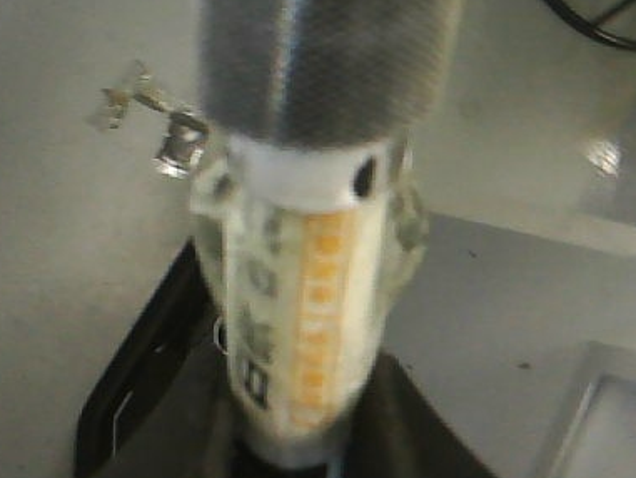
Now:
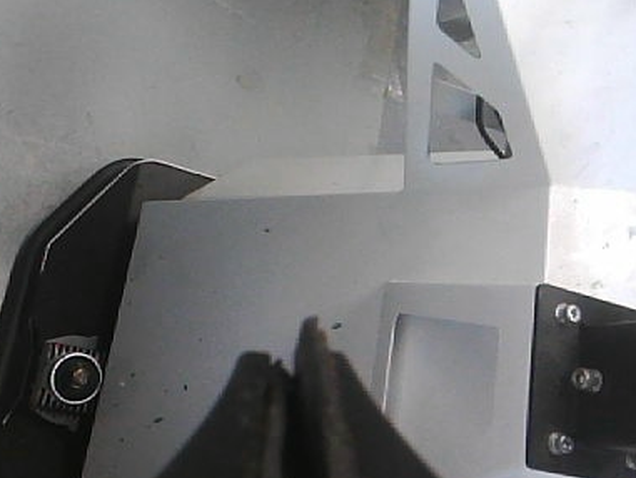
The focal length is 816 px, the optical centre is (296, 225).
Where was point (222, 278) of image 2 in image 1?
[411, 286]
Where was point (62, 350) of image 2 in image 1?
hidden
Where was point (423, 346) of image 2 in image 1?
[622, 416]
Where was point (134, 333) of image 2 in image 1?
hidden
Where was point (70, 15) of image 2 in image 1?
hidden
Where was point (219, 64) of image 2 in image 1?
[448, 88]
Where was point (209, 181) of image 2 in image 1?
hidden
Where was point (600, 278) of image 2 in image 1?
out of view
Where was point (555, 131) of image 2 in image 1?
out of view
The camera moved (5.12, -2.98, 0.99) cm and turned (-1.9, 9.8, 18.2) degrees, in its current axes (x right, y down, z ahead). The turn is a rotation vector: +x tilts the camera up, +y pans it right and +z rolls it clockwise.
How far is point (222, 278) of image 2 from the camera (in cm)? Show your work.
Match in image 1: (411, 286)
Lens distortion: small
Corrected for the turn = (411, 286) rotated by (1.9, -9.8, -18.2) degrees = (282, 242)
Disparity in x = 282 − 222 = 60 px
Pixels from centre = 282 − 296 = -14 px
Depth = (focal length × move right − pixels from centre × move ahead) ÷ disparity = (816 × 5.12 − (-14) × 0.99) ÷ 60 = (4177.92 − (-13.86)) ÷ 60 = 4191.78 ÷ 60 = 69.9 cm
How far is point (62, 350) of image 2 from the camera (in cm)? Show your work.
Match in image 1: hidden, so can't triangulate
Estimated depth ≈ 81.4 cm
